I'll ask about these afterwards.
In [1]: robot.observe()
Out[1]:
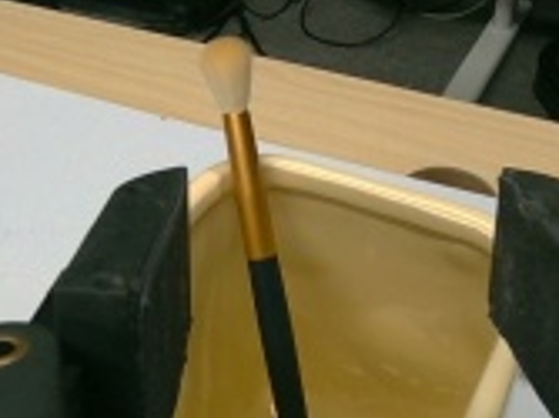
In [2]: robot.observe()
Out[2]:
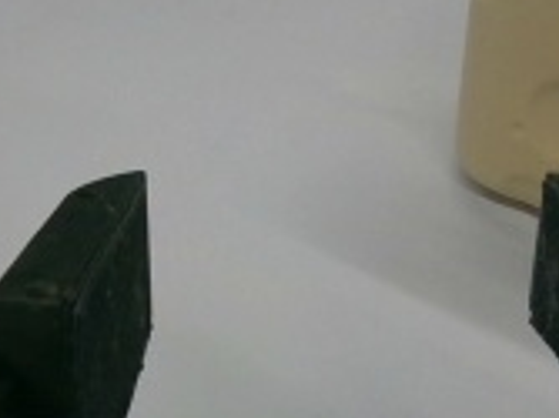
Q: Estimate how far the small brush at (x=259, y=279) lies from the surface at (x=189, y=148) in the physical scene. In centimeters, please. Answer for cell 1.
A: 19.7
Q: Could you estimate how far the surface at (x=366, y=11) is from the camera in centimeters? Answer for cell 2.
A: 35.2
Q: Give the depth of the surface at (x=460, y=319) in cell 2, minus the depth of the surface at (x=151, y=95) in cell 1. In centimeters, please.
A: -21.6
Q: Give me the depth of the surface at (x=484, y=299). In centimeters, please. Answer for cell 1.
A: 17.2
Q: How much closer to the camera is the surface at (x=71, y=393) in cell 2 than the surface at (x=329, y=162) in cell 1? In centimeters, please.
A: 27.4
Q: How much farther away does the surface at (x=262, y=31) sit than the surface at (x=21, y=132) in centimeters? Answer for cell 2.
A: 4.6
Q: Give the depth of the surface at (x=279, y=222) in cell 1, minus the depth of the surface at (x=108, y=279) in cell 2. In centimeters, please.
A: 10.6
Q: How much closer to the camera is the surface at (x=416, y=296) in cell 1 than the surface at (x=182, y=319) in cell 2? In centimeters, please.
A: 4.0
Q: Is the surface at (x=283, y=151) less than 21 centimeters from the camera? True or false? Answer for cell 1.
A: false
